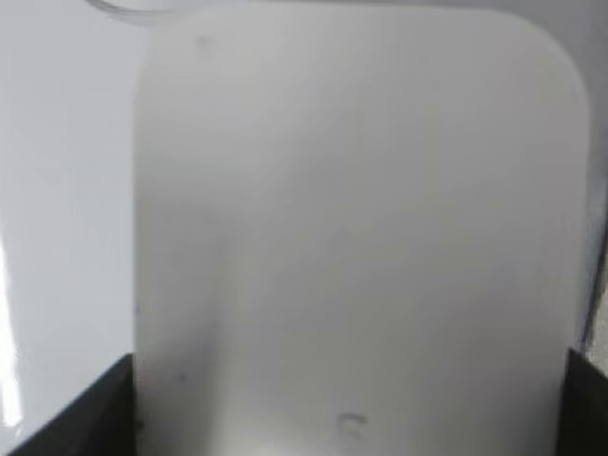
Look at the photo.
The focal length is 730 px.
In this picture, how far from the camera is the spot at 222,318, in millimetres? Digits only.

101

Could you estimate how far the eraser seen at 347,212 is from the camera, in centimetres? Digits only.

9.8

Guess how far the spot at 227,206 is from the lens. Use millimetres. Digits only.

98

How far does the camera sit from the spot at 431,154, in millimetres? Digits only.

96

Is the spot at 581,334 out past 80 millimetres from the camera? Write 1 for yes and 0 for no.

1

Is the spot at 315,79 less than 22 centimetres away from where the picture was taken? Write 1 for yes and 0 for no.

1

